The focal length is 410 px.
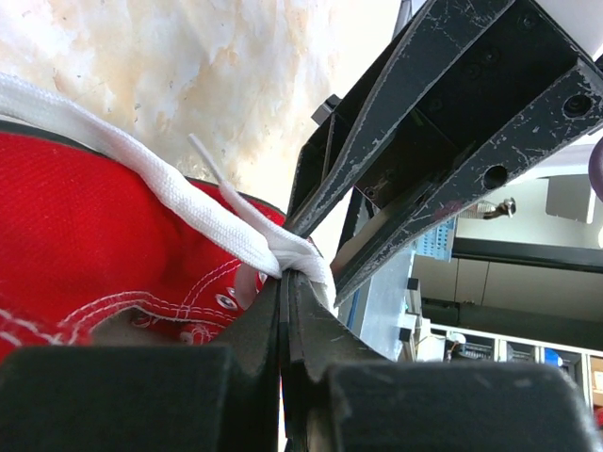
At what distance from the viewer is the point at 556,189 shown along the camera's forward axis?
1144 mm

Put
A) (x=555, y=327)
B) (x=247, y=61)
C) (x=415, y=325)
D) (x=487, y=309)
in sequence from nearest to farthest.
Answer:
(x=247, y=61), (x=415, y=325), (x=555, y=327), (x=487, y=309)

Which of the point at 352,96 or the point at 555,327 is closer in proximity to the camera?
the point at 352,96

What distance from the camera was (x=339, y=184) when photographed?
145 mm

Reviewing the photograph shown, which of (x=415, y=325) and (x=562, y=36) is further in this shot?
(x=415, y=325)

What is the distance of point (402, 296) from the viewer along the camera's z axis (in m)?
0.920

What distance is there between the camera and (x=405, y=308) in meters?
1.004

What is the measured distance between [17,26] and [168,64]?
0.061 m

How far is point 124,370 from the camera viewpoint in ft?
0.115

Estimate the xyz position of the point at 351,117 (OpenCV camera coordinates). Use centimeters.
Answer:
(2.2, -4.8, 18.0)

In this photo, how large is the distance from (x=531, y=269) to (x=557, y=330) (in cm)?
64.7

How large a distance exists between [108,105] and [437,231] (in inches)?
38.82

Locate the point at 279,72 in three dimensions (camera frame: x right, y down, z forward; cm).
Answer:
(-1.4, -9.7, 25.6)

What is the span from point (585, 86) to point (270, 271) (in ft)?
0.388

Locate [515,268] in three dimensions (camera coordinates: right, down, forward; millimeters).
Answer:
(2208, 443, 4254)

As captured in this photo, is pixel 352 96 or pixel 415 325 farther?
pixel 415 325

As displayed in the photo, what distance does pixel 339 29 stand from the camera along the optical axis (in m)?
0.360

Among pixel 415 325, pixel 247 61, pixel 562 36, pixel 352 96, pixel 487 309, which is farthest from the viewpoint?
pixel 487 309

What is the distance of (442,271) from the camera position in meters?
4.698

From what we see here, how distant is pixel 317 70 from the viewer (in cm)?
31.9

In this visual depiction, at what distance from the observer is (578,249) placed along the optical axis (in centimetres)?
411.2

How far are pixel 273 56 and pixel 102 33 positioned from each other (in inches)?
5.21

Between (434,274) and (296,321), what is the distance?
494.7cm
